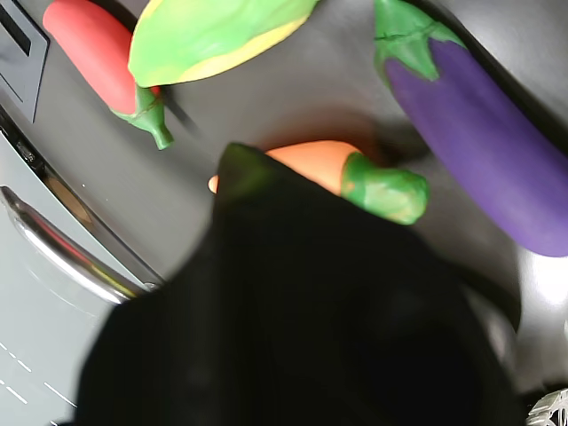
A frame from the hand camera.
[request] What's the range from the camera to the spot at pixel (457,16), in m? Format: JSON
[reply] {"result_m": 0.114}
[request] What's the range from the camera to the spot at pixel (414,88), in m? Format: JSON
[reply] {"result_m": 0.122}
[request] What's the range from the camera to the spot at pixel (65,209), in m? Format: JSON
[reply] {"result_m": 0.435}
